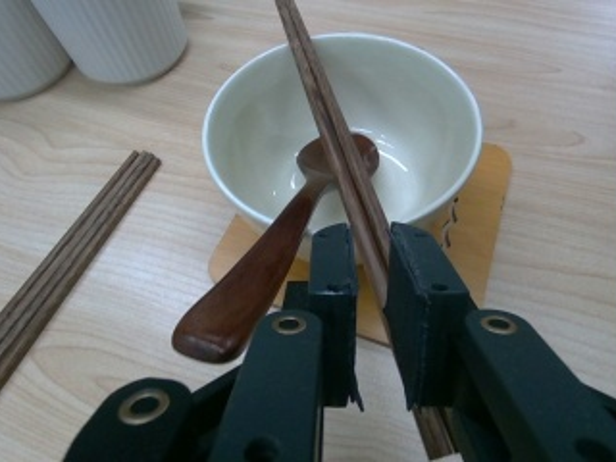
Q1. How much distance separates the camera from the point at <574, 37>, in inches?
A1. 11.8 inches

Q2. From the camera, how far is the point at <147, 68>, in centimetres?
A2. 30.6 centimetres

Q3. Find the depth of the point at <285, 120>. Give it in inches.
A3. 9.1 inches

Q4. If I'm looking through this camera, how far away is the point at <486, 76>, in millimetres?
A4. 286 millimetres

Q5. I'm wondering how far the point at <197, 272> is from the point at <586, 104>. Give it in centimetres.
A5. 26.7 centimetres

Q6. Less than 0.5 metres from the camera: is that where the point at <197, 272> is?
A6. yep

